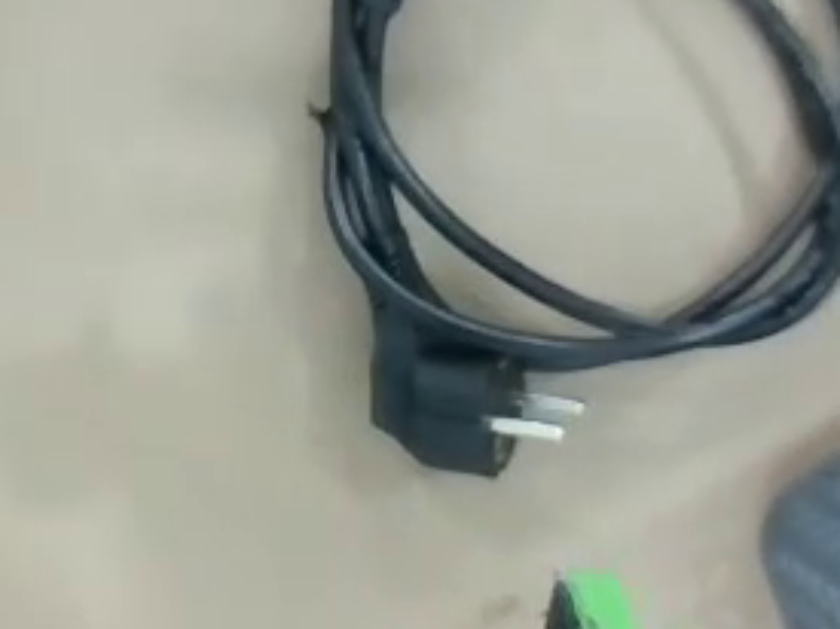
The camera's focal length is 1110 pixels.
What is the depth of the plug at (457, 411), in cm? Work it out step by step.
Physical span ≈ 3.2 cm
Endpoints: (434, 469), (482, 353)
Span in pixels = sqrt((482 - 434)^2 + (469 - 353)^2) = 126 px
Depth = focal length * physical span / span in pixels = 1110 * 3.2 / 126 = 28.2 cm
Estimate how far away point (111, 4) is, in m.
0.293
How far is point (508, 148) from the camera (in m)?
0.302
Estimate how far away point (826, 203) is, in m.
0.291
